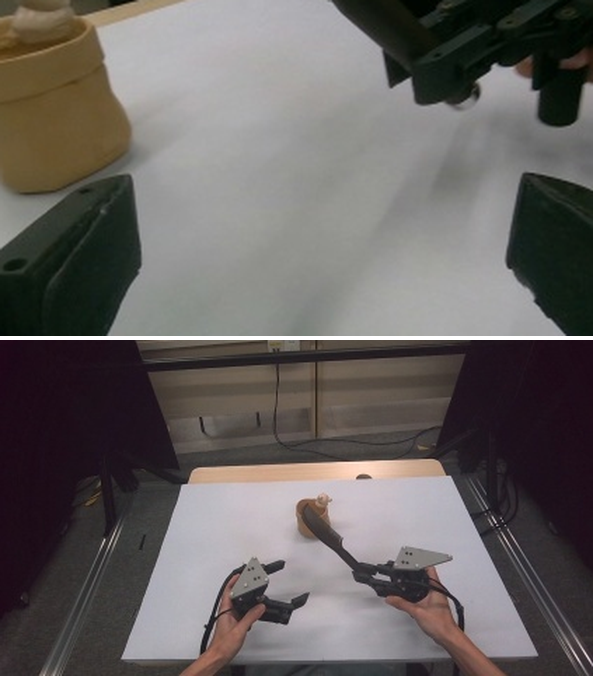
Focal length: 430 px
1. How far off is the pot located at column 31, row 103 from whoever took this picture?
about 19.8 cm
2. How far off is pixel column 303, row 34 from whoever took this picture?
about 45.0 cm
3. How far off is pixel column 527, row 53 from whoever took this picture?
about 19.3 cm
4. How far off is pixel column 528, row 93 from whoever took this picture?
about 36.9 cm
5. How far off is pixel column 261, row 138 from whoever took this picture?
about 28.8 cm
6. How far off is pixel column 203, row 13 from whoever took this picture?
about 48.5 cm
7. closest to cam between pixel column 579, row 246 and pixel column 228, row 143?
pixel column 579, row 246
